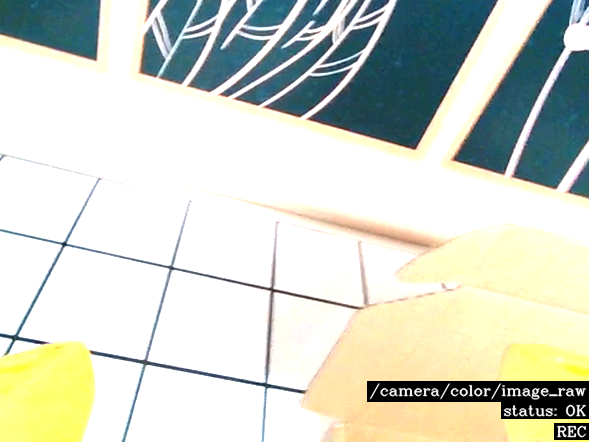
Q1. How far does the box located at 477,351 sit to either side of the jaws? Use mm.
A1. 104 right

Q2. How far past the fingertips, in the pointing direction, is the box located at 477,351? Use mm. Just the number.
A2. 137

